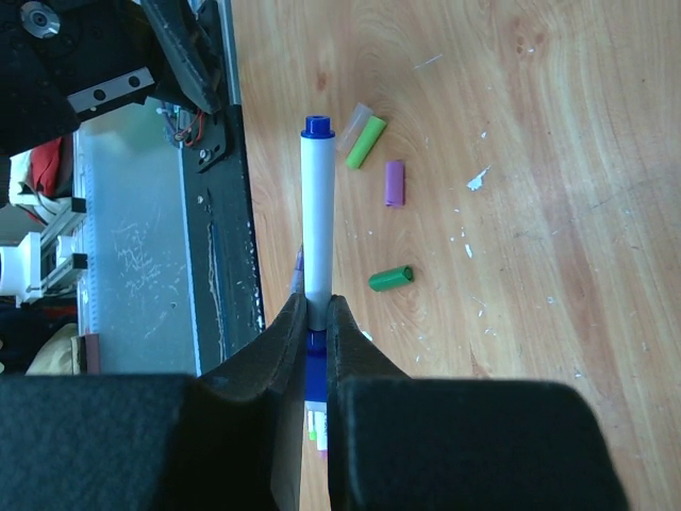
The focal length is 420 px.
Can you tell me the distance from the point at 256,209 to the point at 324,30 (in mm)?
171

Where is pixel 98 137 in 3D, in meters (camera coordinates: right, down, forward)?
(-0.438, -0.210, 0.751)

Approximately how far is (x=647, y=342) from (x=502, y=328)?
0.223 feet

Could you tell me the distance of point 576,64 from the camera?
0.217m

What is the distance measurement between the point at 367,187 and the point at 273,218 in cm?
11.4

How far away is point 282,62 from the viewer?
1.284 feet

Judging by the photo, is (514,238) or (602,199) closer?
(602,199)

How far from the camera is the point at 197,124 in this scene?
19.09 inches

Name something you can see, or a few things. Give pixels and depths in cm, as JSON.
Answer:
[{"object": "white-barrelled pen", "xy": [317, 213], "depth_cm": 12.5}]

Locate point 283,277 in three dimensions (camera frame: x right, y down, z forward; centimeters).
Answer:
(-4.9, 2.2, 37.5)

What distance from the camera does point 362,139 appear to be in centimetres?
30.7

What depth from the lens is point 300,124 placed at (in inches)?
14.51

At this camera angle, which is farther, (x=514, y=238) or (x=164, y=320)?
(x=164, y=320)

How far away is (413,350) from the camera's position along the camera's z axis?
0.911 ft

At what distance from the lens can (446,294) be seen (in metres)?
0.263

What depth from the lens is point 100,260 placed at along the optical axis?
708 mm

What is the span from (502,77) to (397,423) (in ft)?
0.853

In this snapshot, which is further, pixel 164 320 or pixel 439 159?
pixel 164 320
